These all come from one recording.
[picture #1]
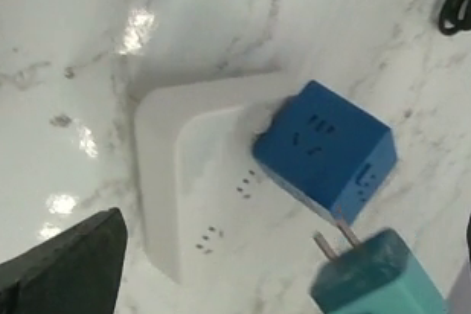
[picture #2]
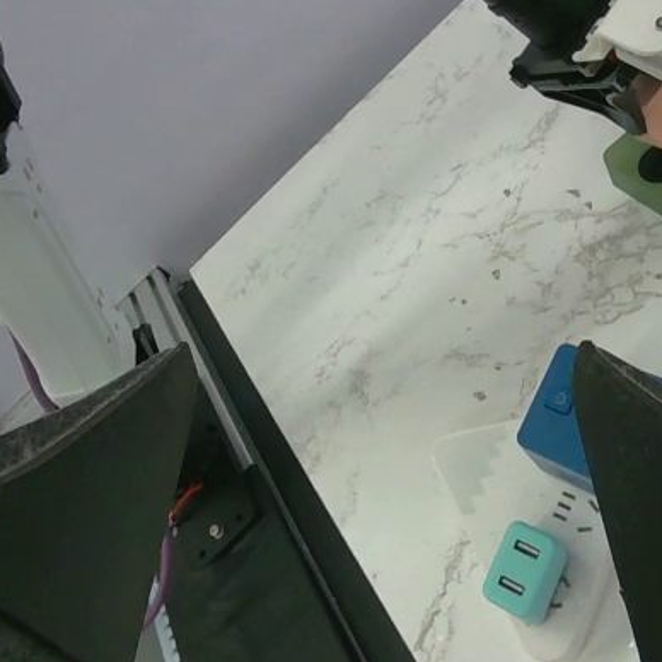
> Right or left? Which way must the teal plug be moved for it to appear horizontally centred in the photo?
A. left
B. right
A. left
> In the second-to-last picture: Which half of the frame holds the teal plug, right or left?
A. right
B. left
A. right
